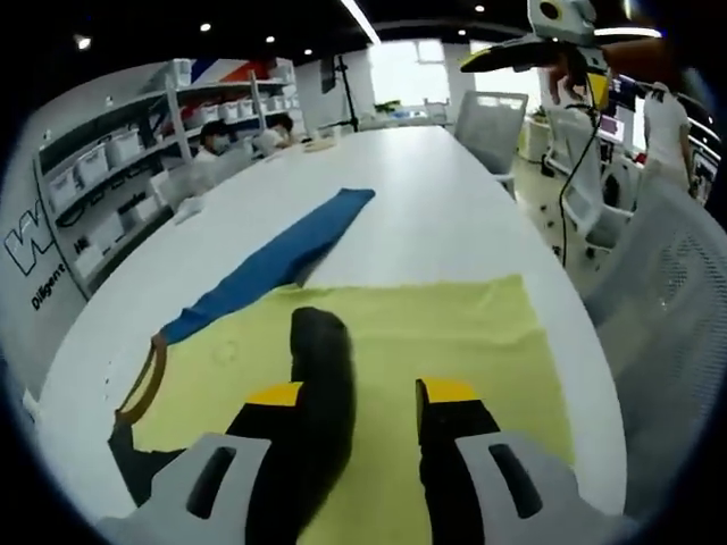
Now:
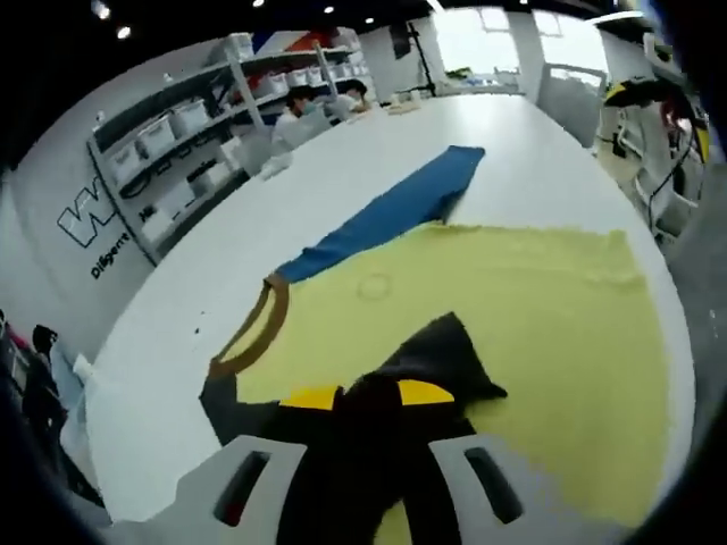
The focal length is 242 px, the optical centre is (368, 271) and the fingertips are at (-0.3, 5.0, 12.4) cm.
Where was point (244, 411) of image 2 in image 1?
[139, 457]
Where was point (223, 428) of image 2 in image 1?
[126, 470]
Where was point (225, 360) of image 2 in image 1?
[124, 411]
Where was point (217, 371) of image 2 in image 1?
[120, 420]
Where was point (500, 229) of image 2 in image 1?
[357, 290]
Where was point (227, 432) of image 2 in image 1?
[129, 473]
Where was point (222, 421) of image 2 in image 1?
[125, 464]
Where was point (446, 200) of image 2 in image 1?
[303, 261]
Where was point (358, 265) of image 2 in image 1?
[218, 330]
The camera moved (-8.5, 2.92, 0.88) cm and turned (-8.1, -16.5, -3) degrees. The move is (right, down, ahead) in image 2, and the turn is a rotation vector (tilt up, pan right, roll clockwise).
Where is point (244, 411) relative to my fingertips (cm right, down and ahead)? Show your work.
In image 1: (139, 457)
Lens distortion: too large to triangulate
Depth: about 16.3 cm
Right of the camera: about -10.6 cm
Down from the camera: about 12.1 cm
Offset = (right, down, depth) - fingertips = (-10.6, 12.1, 16.3) - (-0.3, 5.0, 12.4) = (-10.3, 7.1, 3.9) cm
Between the fingers? no
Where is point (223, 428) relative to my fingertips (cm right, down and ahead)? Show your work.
In image 1: (126, 470)
Lens distortion: too large to triangulate
Depth: about 15.1 cm
Right of the camera: about -12.8 cm
Down from the camera: about 13.9 cm
Offset = (right, down, depth) - fingertips = (-12.8, 13.9, 15.1) - (-0.3, 5.0, 12.4) = (-12.5, 8.9, 2.7) cm
Between the fingers? no
